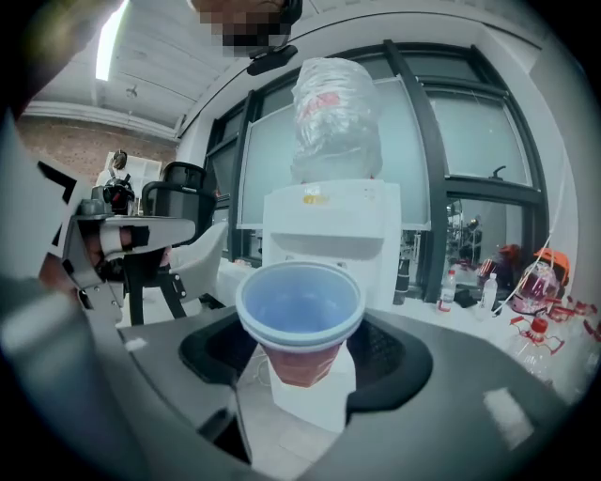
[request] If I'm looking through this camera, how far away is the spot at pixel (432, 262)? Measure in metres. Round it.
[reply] about 0.58 m
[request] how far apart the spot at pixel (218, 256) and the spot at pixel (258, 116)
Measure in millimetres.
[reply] about 1834 mm
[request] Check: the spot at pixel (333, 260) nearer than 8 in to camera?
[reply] no
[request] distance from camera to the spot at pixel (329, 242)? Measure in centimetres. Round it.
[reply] about 29 cm
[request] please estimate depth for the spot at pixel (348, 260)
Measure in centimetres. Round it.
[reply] about 27 cm
